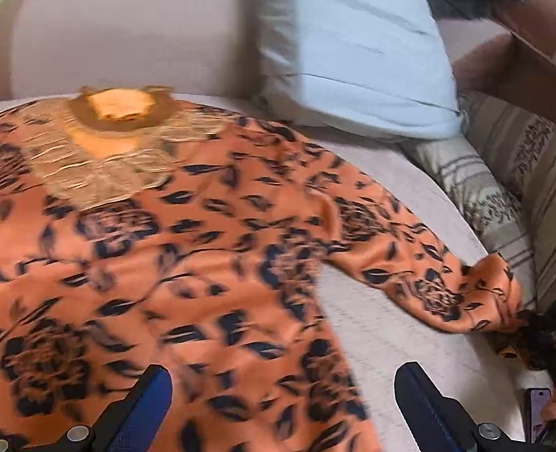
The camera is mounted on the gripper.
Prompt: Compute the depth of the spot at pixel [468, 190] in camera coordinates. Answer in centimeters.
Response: 46.6

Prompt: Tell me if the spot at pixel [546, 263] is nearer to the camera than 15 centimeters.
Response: no

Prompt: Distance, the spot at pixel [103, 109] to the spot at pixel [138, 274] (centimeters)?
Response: 23.1

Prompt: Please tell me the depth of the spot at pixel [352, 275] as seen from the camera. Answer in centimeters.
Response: 28.2

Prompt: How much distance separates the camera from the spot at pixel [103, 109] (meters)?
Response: 0.310

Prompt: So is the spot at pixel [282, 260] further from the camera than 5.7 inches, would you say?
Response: yes

